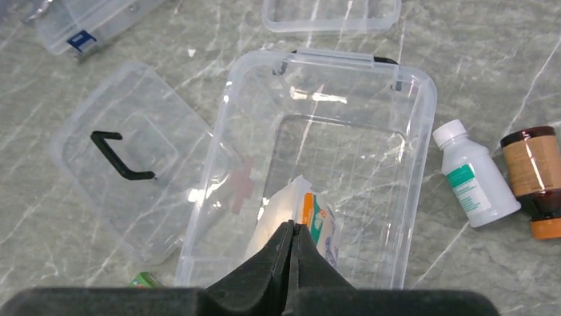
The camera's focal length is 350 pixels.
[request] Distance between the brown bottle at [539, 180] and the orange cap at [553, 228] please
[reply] around 4.3 cm
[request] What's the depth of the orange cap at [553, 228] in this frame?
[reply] around 29.9 cm
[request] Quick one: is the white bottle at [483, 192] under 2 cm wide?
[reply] no
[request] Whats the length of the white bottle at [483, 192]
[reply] around 9.9 cm
